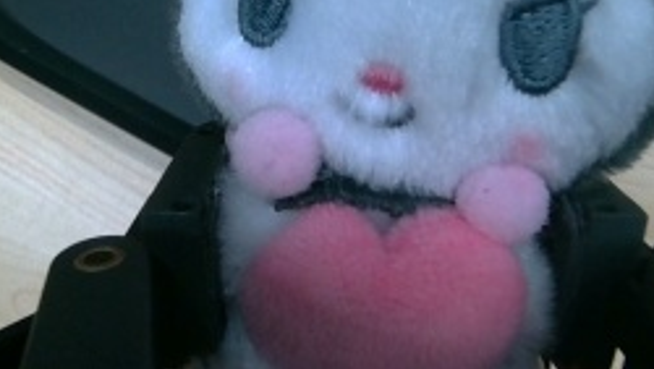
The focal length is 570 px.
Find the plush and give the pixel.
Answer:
(422, 87)

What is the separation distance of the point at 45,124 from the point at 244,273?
7.94 inches

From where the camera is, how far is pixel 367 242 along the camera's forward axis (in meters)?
0.069

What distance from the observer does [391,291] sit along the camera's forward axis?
66 millimetres

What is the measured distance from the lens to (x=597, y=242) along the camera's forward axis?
0.074 meters

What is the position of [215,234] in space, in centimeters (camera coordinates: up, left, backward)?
(-0.7, 1.5, -7.8)

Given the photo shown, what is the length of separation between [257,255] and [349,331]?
15 mm

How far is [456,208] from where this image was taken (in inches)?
2.72

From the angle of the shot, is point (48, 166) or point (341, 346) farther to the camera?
point (48, 166)

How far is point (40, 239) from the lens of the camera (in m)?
0.245

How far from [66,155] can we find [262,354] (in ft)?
0.655

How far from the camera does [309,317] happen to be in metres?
0.069

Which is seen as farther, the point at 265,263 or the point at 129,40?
the point at 129,40

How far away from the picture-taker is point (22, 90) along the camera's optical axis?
0.786 feet

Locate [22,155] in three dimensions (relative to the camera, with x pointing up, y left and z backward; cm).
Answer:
(1.2, 13.1, -24.2)

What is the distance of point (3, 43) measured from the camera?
0.772ft
